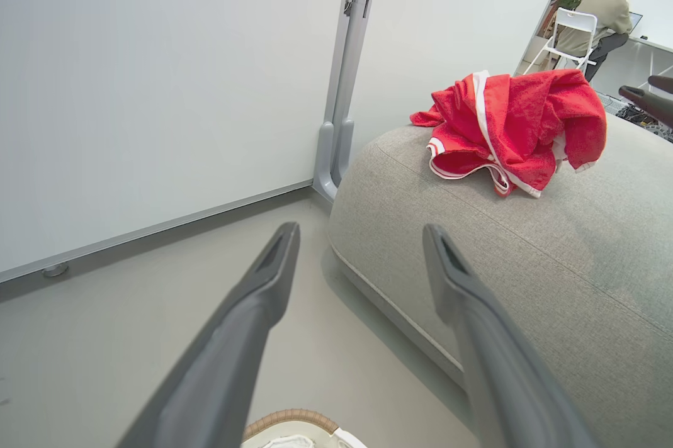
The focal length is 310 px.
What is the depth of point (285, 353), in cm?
51.7
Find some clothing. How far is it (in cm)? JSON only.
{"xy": [568, 43], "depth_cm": 266.6}
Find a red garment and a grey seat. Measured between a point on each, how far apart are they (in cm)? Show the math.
Red garment: at (504, 118), depth ≈ 36.5 cm
Grey seat: at (593, 257), depth ≈ 33.8 cm
Offset across the image ≈ 18.7 cm
Depth offset = 36.5 − 33.8 = 2.7 cm
Total distance = √(offset across the image² + depth offset²) = √(18.7² + 2.7²) = 18.9 cm
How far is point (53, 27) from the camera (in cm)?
34.0
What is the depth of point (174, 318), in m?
0.522
